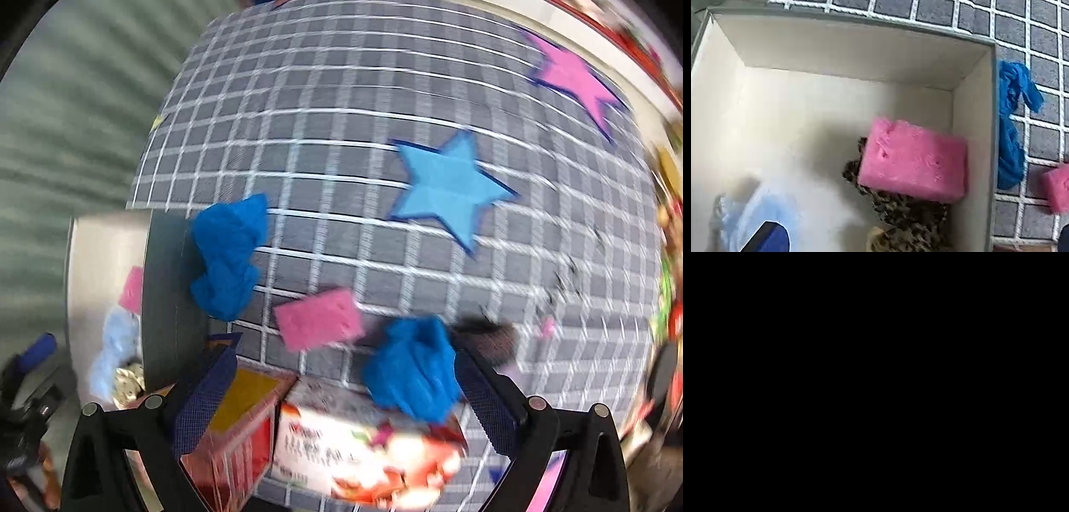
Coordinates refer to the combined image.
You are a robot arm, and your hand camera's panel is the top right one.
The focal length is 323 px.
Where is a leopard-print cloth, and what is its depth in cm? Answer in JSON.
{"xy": [909, 225], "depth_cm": 23.2}
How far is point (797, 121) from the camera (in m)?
0.26
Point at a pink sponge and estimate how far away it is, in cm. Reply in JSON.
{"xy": [913, 161], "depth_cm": 21.4}
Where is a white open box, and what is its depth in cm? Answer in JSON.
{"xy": [983, 142], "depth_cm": 20.6}
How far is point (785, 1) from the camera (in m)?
0.29
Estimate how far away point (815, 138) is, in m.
0.26
